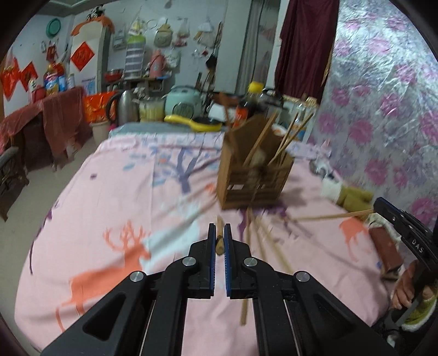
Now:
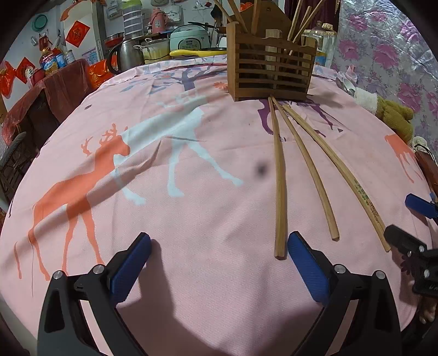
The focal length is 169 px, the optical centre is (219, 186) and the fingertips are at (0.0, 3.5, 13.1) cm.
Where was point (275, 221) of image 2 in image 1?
[241, 307]
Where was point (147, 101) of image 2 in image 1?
[152, 197]
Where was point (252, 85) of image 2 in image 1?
[236, 199]
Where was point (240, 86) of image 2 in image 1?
[227, 200]
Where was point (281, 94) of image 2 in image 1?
[257, 204]
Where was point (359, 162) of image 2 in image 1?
[305, 261]
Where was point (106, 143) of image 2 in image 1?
[130, 245]
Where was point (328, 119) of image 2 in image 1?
[288, 226]
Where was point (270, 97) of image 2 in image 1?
[248, 208]
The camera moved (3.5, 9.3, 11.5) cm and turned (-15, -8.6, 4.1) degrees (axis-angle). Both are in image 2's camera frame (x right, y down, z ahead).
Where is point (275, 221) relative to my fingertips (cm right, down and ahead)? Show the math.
Same point in image 1: (241, 307)
Lens distortion: too large to triangulate
Depth ≈ 12.0 cm
Right of the camera ≈ 4.1 cm
Down from the camera ≈ 2.6 cm
Offset = (right, down, depth) − fingertips = (4.1, 2.6, 12.0) − (0.0, 3.5, 13.1) = (4.1, -0.9, -1.1) cm
Would the fingertips close on that exact spot? maybe
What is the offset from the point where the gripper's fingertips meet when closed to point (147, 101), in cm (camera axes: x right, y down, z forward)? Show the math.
Same point in image 1: (152, 197)
Lens distortion: too large to triangulate
Depth ≈ 25.8 cm
Right of the camera ≈ -13.1 cm
Down from the camera ≈ -15.5 cm
Offset = (right, down, depth) − fingertips = (-13.1, -15.5, 25.8) − (0.0, 3.5, 13.1) = (-13.1, -19.0, 12.7) cm
Would the fingertips close on that exact spot? no
